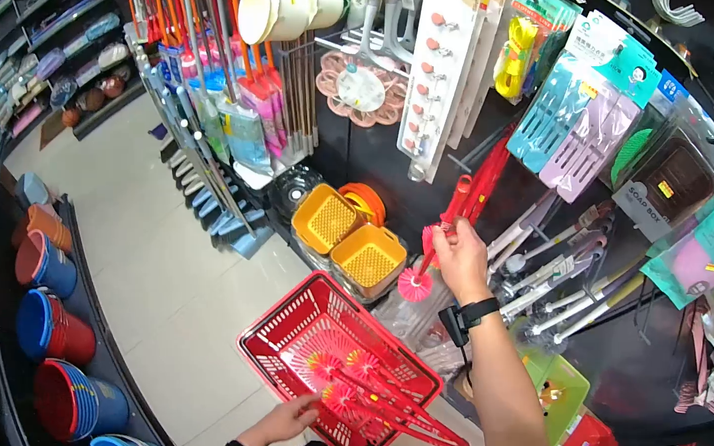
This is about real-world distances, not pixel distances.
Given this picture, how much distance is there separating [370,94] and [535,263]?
28.06 inches

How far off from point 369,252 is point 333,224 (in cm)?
19.2

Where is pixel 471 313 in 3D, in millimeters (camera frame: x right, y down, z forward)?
(167, 133, 412)

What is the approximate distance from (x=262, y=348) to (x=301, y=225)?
54.5 centimetres

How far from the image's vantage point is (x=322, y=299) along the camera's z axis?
3.123 ft

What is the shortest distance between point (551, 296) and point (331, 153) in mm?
1089

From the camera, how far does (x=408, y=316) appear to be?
1143 millimetres

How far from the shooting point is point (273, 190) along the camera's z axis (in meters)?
1.345

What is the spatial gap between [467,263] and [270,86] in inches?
38.00

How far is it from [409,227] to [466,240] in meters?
0.940

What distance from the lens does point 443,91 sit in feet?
1.451

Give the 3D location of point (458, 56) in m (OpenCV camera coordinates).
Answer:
(0.148, -0.241, 0.380)

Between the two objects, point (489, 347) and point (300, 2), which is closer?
point (489, 347)

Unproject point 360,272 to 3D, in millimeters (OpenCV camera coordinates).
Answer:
(14, 196, 1216)

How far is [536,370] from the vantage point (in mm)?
893

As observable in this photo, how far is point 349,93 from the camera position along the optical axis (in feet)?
2.821

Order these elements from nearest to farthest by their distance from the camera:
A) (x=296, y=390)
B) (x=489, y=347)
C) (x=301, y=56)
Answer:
(x=489, y=347)
(x=296, y=390)
(x=301, y=56)

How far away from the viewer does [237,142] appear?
128.9 cm

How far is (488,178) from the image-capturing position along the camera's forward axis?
0.662m

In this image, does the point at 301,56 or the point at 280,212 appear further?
the point at 280,212

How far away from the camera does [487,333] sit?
380 mm

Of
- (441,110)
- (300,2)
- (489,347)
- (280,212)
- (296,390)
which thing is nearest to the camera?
(489,347)
